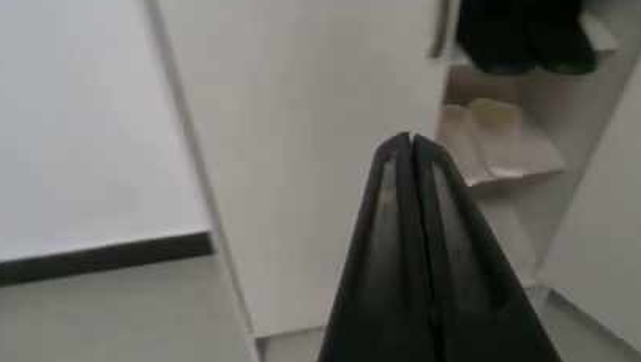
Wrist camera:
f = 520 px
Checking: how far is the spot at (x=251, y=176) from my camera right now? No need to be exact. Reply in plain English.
It's about 49cm away.
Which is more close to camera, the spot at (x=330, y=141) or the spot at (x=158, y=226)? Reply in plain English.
The spot at (x=330, y=141) is closest.
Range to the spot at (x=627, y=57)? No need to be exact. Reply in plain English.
The depth is 53cm.
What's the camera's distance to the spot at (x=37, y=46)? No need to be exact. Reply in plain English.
It's roughly 66cm from the lens.
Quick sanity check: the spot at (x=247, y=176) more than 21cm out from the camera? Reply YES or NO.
YES
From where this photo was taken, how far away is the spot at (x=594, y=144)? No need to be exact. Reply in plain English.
Looks like 61cm.
